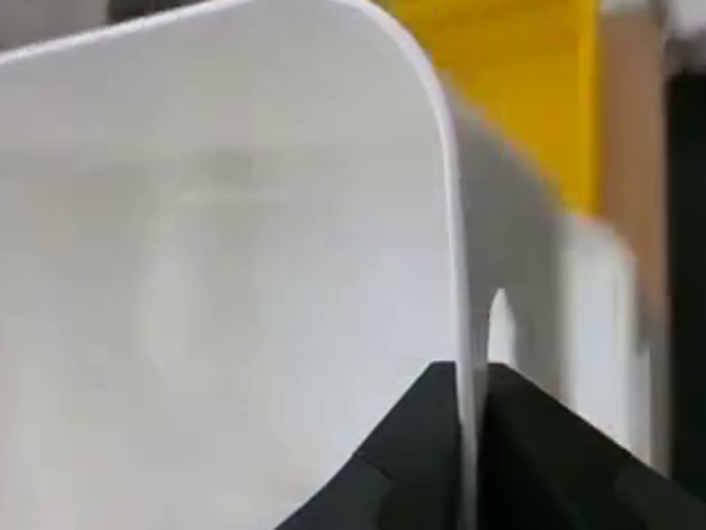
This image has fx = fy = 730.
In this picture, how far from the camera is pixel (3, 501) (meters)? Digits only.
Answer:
0.20
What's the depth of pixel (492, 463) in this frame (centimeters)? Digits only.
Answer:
9
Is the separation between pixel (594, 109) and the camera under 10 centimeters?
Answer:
no
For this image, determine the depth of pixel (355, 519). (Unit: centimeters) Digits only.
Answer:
6
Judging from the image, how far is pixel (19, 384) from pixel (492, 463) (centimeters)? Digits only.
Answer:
15
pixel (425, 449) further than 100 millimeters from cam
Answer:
no
